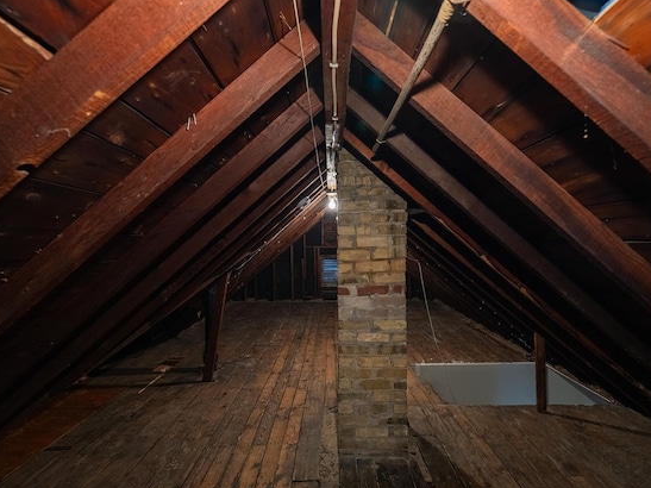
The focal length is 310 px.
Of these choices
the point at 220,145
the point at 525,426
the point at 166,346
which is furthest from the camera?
the point at 166,346

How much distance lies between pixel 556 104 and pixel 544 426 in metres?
3.21

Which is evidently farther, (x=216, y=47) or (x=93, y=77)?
(x=216, y=47)

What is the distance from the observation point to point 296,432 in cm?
289

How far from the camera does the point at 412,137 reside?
1.72m

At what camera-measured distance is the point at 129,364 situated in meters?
4.69

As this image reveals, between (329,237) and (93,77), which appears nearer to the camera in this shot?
(93,77)

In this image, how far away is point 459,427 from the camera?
9.47 feet

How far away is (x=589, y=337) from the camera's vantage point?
2.15m

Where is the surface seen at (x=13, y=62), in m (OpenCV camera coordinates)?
(-0.67, -0.39, 0.68)

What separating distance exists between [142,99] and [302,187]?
236cm

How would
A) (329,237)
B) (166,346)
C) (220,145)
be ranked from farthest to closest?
1. (329,237)
2. (166,346)
3. (220,145)

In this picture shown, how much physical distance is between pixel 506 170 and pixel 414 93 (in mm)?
462

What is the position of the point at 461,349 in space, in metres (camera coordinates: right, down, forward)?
(2.24, 1.73, 4.98)

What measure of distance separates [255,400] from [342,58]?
11.7ft

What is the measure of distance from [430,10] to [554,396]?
6.21 metres

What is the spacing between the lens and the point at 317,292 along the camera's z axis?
923cm

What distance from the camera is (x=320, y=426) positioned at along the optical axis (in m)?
2.96

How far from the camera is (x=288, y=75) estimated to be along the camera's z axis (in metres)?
1.10

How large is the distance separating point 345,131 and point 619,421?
3777 millimetres

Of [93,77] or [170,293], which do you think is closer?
[93,77]

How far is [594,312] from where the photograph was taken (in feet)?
5.64

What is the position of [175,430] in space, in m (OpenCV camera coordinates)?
(-1.43, 1.78, 3.02)
